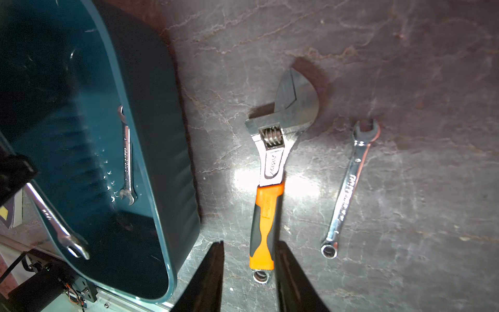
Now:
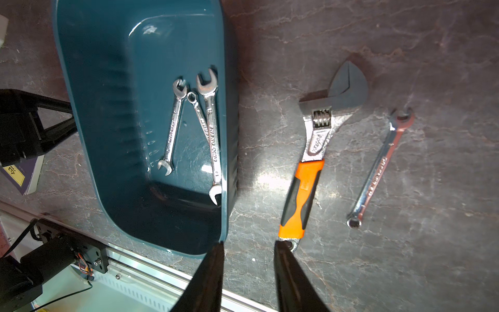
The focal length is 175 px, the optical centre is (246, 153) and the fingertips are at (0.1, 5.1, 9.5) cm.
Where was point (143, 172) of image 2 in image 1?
[107, 203]
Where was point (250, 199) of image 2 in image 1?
[217, 226]
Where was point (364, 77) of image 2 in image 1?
[311, 85]
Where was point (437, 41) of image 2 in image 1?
[395, 33]
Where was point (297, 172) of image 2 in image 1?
[256, 198]
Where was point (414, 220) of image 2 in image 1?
[399, 246]
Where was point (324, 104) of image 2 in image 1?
[271, 121]
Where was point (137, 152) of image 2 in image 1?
[97, 183]
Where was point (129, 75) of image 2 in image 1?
[75, 105]
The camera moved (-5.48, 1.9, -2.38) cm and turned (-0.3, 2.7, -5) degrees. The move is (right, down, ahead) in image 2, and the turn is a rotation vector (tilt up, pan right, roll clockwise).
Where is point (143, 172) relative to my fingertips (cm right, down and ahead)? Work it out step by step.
Match in image 1: (107, 203)
Lens distortion: small
Without the rotation = (107, 203) rotated by (0.3, -2.7, 5) degrees = (89, 191)
Shift in x = 89 − 143 = -54 px
Pixels from centre = 89 − 246 = -157 px
Depth = (focal length × move right − pixels from centre × move ahead) ÷ shift = (175 × (-5.48) − (-157) × (-2.38)) ÷ (-54) = (-959 − 373.66) ÷ (-54) = -1332.66 ÷ (-54) = 24.7 cm
Right of the camera ≈ -14.6 cm
Down from the camera ≈ 2.4 cm
From the fingertips = (right, down, depth) − fingertips = (-14.6, 2.4, 24.7) − (0.1, 5.1, 9.5) = (-14.7, -2.7, 15.2) cm
Between the fingers? no
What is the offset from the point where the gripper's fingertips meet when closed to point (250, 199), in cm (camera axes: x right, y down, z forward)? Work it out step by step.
Match in image 1: (217, 226)
Lens distortion: small
Without the rotation = (217, 226) rotated by (0.3, -2.7, 5) degrees = (202, 222)
Shift in x = 202 − 250 = -48 px
Pixels from centre = 202 − 246 = -44 px
Depth = (focal length × move right − pixels from centre × move ahead) ÷ shift = (175 × (-5.48) − (-44) × (-2.38)) ÷ (-48) = (-959 − 104.72) ÷ (-48) = -1063.72 ÷ (-48) = 22.2 cm
Right of the camera ≈ 0.5 cm
Down from the camera ≈ 5.3 cm
From the fingertips = (right, down, depth) − fingertips = (0.5, 5.3, 22.2) − (0.1, 5.1, 9.5) = (0.4, 0.2, 12.7) cm
Between the fingers? no
